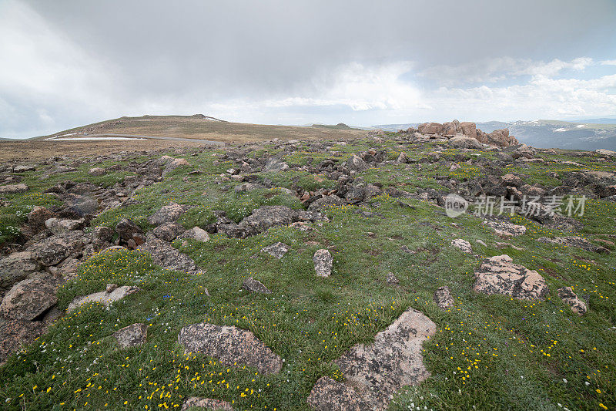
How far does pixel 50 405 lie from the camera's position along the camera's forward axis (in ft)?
25.7

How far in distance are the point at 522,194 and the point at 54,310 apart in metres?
40.1

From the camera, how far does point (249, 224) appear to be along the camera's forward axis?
20859mm

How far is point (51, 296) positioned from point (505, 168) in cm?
5090

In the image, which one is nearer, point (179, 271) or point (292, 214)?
point (179, 271)

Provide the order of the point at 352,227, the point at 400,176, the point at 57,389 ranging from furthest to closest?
the point at 400,176 > the point at 352,227 > the point at 57,389

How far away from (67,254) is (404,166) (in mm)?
41526

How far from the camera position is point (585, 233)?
20.1m

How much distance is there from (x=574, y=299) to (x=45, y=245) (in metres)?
31.4

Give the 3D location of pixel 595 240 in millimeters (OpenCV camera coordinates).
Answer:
(22608, 2724, 18422)

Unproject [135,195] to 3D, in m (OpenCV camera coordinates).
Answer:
(-20.25, -1.17, 27.45)

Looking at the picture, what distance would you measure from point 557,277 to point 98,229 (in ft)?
104

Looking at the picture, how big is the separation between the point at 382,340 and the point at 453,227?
49.0ft

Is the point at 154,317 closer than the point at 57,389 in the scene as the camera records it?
No

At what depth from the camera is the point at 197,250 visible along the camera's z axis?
1758cm

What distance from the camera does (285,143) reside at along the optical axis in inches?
2559

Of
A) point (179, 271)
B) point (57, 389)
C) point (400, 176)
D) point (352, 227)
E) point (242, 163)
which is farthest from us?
point (242, 163)

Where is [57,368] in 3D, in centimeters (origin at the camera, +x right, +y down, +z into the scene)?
(-944, 615, 883)

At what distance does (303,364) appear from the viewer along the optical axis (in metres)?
9.45

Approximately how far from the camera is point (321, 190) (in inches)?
1163

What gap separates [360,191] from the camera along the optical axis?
2808 cm

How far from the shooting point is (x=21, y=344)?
954cm
